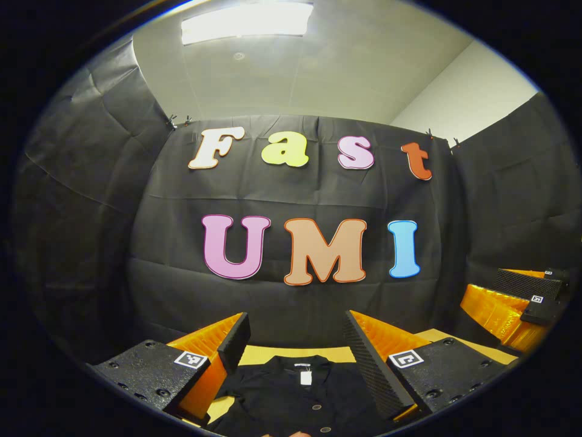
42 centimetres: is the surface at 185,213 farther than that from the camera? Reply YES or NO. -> YES
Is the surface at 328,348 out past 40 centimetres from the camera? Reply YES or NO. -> YES
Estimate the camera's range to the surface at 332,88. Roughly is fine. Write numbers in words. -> One hundred sixty-one centimetres
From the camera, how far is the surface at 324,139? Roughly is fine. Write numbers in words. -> Ninety centimetres
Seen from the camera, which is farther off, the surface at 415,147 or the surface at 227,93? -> The surface at 227,93
